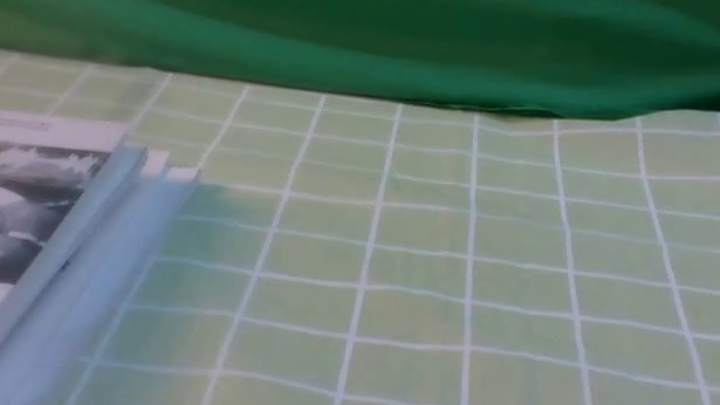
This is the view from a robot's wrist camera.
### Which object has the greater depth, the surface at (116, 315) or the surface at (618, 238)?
The surface at (618, 238).

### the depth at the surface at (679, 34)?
59.4 centimeters or so.

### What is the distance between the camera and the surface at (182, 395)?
The surface at (182, 395) sits about 36.8 centimeters away.

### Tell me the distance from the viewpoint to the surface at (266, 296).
The depth is 42.3 centimeters.

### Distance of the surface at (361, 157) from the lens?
About 53.8 centimeters from the camera.

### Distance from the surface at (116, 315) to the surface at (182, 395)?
Best guess: 5.5 centimeters.

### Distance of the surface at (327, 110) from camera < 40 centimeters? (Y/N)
N

